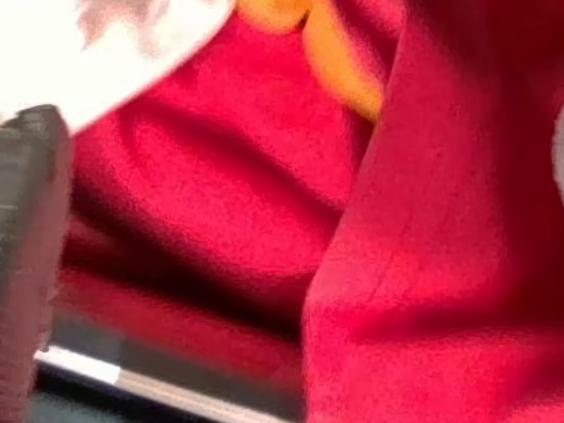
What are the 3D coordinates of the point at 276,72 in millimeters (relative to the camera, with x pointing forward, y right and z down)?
(222, -2, -37)

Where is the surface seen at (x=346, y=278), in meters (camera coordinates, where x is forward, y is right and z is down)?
(0.153, 0.011, 0.012)

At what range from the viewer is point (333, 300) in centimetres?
15.5

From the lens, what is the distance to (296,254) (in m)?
0.236

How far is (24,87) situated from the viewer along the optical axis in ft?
0.647

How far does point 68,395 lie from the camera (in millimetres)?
200

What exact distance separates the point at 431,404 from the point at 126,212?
0.120 meters

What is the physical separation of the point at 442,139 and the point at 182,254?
11.3cm

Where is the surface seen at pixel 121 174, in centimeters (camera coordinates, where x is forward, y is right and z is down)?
(23.5, -4.7, -1.0)

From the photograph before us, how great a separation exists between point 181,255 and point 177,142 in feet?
0.107

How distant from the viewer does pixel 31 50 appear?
193mm

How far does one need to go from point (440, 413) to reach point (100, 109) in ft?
0.388

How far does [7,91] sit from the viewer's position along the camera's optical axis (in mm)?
198

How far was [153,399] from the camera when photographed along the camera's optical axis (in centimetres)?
20.1

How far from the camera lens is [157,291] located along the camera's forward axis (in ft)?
0.802

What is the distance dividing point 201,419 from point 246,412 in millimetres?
11

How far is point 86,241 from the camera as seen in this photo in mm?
242
